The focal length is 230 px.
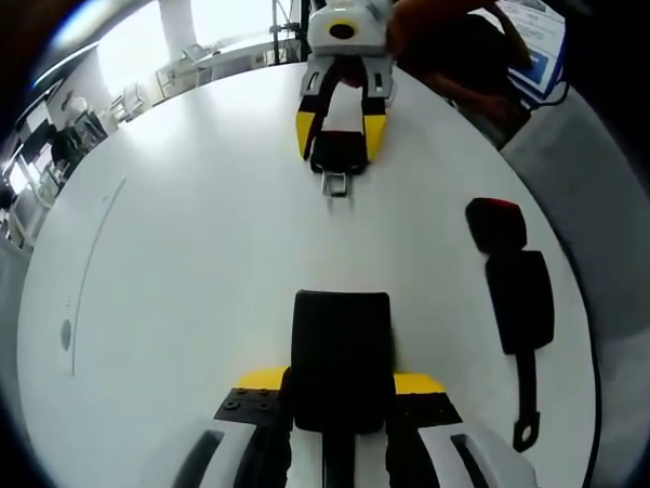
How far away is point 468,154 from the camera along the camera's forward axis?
0.759 feet

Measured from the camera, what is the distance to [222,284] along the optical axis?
0.153 m

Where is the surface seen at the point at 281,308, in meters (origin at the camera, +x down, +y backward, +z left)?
(0.042, -0.142, 0.028)

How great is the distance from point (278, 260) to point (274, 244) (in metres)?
0.015

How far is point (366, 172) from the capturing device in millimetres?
206

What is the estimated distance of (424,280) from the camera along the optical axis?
0.148 meters

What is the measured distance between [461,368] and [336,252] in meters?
0.119

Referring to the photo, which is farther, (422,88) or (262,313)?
(422,88)

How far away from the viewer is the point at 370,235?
0.554 ft

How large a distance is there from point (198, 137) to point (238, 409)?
340 mm

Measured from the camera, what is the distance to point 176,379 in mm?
116

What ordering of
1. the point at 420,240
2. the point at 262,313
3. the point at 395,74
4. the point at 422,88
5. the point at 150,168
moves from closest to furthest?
the point at 262,313
the point at 420,240
the point at 150,168
the point at 422,88
the point at 395,74

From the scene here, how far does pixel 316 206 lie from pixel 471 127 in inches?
11.77

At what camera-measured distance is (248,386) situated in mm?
78

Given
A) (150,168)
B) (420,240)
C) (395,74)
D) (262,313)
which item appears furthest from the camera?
(395,74)

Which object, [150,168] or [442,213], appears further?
[150,168]

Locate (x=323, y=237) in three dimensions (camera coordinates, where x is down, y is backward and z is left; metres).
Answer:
(-0.005, -0.169, 0.001)

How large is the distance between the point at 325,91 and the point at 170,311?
0.821 ft

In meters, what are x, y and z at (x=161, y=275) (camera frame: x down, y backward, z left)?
(0.024, -0.159, 0.141)

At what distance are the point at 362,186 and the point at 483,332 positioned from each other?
0.506 ft

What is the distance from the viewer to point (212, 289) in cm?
15.1

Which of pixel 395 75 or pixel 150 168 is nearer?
pixel 150 168

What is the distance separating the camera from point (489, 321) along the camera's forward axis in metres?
0.127
